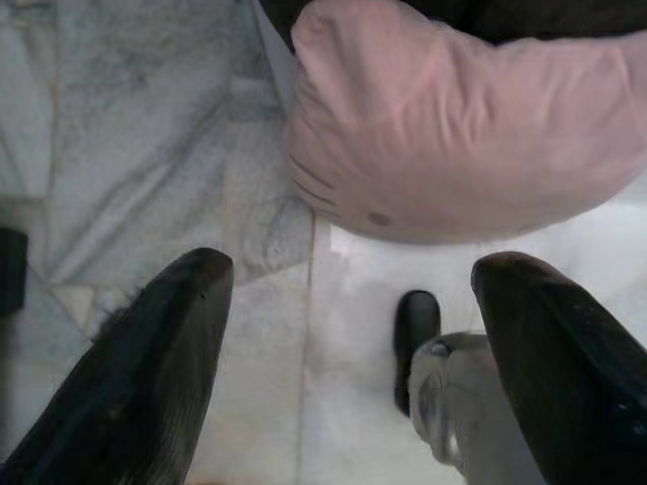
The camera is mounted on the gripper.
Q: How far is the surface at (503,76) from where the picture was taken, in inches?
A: 13 in
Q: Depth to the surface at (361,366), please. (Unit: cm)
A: 64 cm
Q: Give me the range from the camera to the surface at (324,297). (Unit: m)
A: 0.64 m
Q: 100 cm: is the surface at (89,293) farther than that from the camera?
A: no
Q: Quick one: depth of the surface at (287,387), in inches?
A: 25 in
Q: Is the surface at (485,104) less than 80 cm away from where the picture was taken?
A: yes
